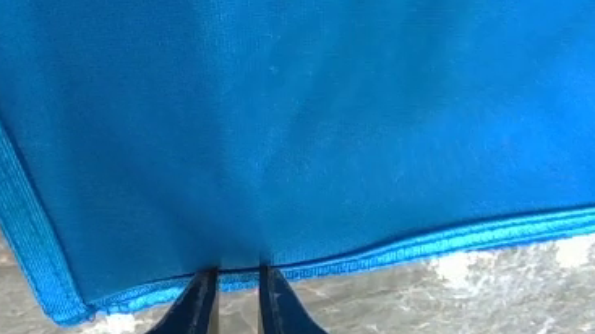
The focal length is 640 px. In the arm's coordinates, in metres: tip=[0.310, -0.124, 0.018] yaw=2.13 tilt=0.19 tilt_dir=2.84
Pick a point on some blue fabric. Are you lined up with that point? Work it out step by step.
Blue fabric: pixel (316, 42)
Going straight down, the gripper lands at: (233, 262)
Gap right in the image ≈ 0.016 m
Gap up in the image ≈ 0.057 m
Image right, in the arm's axes = (cos(yaw), sin(yaw)) = (cos(2.13), sin(2.13)) = (-0.531, 0.848)
Image up, in the arm's axes = (-sin(yaw), cos(yaw)) = (-0.848, -0.531)
Move = gap right × image right + gap up × image up = 0.016 × (-0.531, 0.848) + 0.057 × (-0.848, -0.531) = (-0.057, -0.017) m
Target = tip + move = (0.310, -0.124) + (-0.057, -0.017) = (0.253, -0.141) m
Distance to move = √((-0.057)² + (-0.017)²) = 0.059 m
Lined up (within 0.02 m)? 0.059 ≥ 0.02, so no
